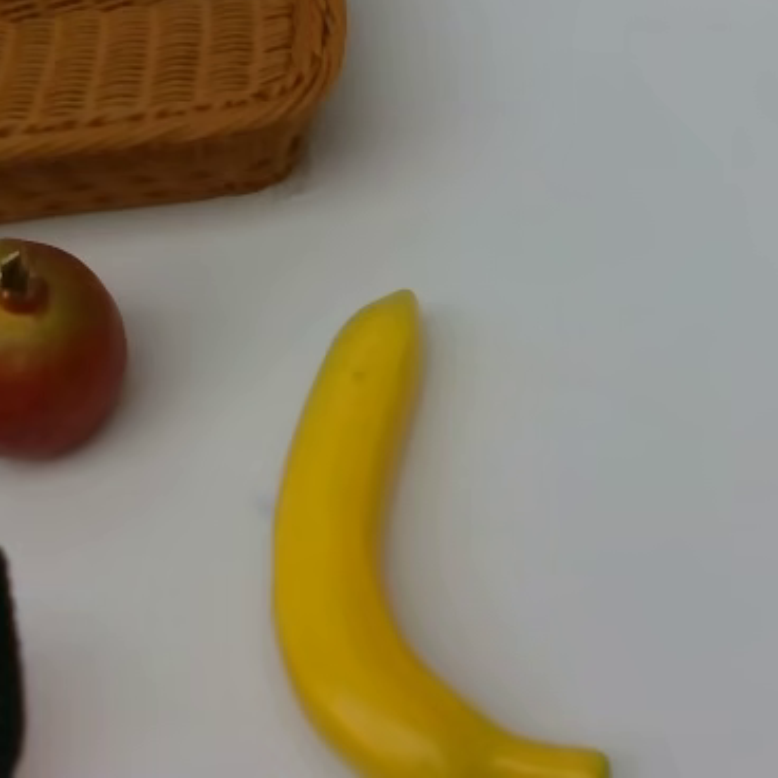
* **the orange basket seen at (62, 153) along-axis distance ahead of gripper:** 36 centimetres.
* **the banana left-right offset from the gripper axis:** 4 centimetres to the left.
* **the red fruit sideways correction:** 15 centimetres to the left.
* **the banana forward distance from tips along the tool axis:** 23 centimetres.
